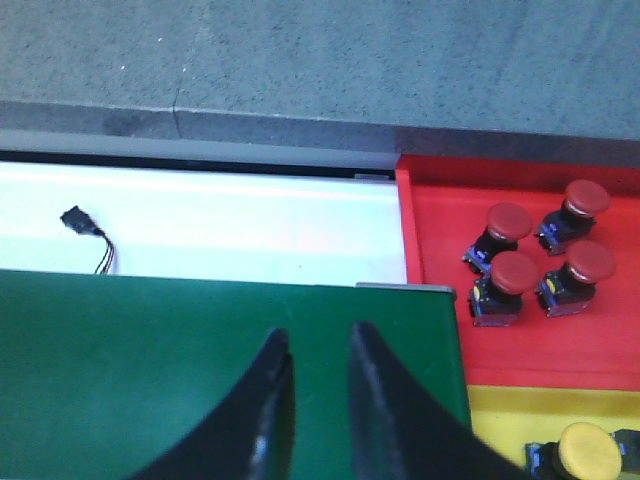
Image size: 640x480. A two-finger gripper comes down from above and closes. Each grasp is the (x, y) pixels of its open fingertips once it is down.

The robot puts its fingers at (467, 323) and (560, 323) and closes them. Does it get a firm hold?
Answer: No

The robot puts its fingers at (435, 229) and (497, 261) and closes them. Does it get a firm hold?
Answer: No

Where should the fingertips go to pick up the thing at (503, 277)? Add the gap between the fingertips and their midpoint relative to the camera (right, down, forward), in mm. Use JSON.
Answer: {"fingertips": [[470, 270], [536, 309]], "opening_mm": 58, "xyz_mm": [147, 50, 404]}

